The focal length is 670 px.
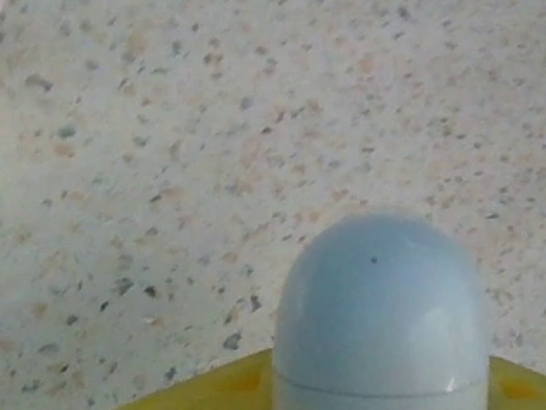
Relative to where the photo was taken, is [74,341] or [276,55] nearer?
[74,341]

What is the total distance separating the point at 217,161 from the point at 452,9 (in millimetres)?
106

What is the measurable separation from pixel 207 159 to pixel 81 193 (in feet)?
0.093

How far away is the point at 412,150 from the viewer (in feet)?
0.616

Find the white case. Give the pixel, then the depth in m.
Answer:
[379, 390], 0.057 m

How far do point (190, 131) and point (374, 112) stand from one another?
56 mm

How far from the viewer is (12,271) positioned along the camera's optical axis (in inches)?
5.01

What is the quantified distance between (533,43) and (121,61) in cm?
15.6

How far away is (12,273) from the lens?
0.127 meters

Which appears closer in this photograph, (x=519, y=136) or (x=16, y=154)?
(x=16, y=154)

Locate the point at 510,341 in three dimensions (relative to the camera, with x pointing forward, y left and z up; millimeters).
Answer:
(195, -71, -41)

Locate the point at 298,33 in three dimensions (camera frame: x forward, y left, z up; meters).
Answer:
(0.173, -0.007, 0.045)

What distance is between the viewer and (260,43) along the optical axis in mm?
165

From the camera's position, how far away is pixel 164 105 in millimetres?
148

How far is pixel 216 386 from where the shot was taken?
0.076 metres

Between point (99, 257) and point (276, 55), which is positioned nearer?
point (99, 257)

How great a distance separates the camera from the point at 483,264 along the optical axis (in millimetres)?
195

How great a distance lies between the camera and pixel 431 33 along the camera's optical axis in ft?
0.661
